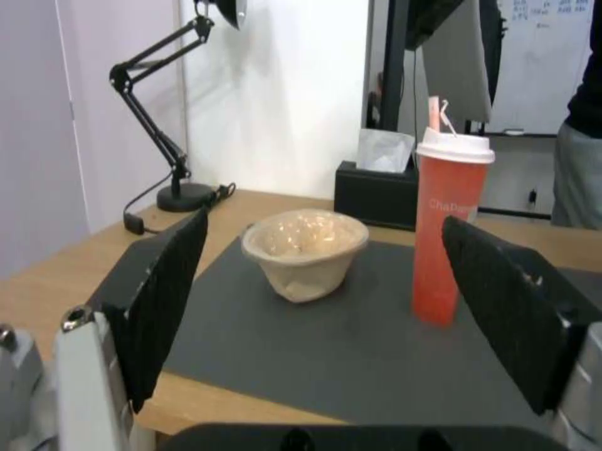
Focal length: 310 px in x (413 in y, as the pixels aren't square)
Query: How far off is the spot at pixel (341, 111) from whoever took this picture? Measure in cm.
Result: 83.8 cm
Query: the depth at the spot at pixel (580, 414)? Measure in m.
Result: 0.072 m
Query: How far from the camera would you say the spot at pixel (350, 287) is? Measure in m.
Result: 0.481 m
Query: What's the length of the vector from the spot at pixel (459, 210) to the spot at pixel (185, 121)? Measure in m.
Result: 0.834 m
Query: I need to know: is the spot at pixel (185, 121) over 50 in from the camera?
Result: No
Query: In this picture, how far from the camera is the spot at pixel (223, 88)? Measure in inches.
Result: 35.5 in
